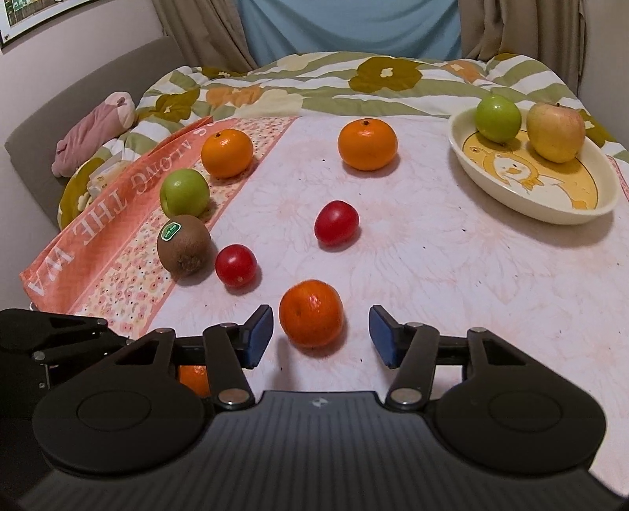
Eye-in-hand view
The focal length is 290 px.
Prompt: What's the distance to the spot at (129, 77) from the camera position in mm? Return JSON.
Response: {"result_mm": 1005}

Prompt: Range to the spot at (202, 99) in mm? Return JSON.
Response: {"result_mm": 967}

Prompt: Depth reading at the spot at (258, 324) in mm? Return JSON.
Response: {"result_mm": 116}

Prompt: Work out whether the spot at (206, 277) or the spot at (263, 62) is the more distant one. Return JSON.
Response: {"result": "spot at (263, 62)"}

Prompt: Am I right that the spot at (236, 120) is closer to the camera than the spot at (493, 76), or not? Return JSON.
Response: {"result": true}

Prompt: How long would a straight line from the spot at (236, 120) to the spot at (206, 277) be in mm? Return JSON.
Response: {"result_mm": 317}

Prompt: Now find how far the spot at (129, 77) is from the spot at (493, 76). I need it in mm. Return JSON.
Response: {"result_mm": 1591}

